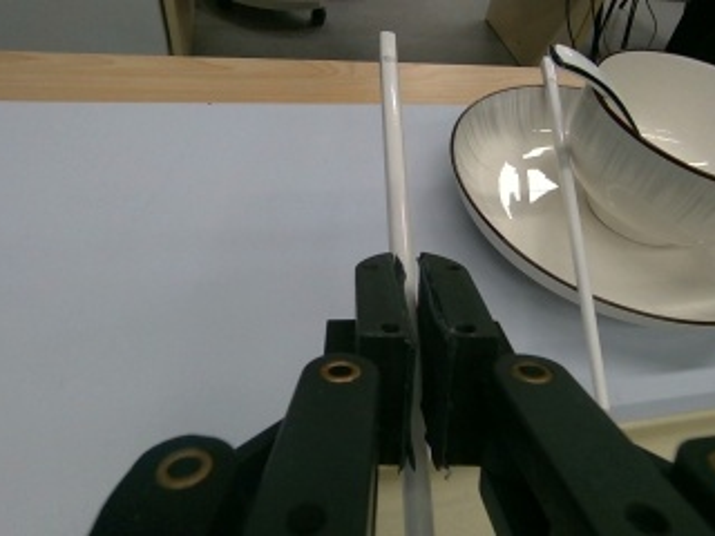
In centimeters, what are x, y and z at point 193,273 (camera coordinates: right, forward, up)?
(-7.4, 21.7, -0.3)

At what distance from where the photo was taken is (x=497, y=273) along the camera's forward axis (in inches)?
9.42

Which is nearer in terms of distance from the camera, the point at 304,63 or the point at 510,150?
the point at 510,150

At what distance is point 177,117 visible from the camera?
28.7 cm

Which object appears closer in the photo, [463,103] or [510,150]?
[510,150]

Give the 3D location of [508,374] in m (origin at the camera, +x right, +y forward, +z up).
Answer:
(0.022, 0.071, -0.016)

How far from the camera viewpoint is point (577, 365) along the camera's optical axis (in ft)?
0.690

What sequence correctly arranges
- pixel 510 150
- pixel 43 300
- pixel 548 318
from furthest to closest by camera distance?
pixel 510 150, pixel 548 318, pixel 43 300

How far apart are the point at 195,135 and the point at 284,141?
2.01 inches

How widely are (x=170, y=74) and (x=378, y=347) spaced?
0.341 m

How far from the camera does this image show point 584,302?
0.613 ft

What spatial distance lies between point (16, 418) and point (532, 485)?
180mm

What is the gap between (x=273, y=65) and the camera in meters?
0.375

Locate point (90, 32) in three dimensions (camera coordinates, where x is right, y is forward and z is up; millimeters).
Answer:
(-621, 1121, 549)

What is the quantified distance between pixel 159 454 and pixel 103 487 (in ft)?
0.413

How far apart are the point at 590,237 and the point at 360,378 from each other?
22.1 cm

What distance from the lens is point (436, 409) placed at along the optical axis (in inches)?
3.25

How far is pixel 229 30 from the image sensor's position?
5.049ft

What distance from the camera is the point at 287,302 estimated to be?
0.699 feet

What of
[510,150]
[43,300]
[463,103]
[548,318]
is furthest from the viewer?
[463,103]

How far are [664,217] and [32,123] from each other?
0.325m

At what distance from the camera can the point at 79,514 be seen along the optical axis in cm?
15.2

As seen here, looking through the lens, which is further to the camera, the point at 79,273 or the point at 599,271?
the point at 599,271
